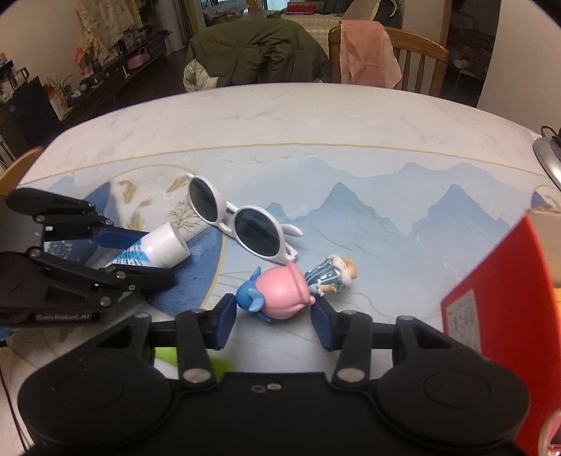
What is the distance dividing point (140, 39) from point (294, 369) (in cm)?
443.7

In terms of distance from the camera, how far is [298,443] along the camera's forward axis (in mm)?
37

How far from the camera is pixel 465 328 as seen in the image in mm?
128

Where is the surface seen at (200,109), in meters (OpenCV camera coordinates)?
(-0.118, -0.202, 0.361)

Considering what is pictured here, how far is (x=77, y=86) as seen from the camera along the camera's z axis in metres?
1.875

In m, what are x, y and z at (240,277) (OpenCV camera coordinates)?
(-0.027, 0.029, 0.200)

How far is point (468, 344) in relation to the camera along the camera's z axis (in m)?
0.119

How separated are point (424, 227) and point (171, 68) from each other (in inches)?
152.22

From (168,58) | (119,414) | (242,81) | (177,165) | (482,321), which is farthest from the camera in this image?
(168,58)

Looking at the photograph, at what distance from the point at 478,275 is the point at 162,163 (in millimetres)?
332

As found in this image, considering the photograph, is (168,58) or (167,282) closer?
(167,282)

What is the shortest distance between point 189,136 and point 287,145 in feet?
0.449

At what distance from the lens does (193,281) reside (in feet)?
0.659

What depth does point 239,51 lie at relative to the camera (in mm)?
849

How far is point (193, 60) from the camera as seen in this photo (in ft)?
2.805

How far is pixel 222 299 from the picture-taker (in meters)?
0.127

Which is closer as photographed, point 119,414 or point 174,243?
point 119,414

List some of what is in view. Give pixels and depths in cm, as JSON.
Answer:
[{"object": "pink cloth", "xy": [368, 53], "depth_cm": 69.4}]
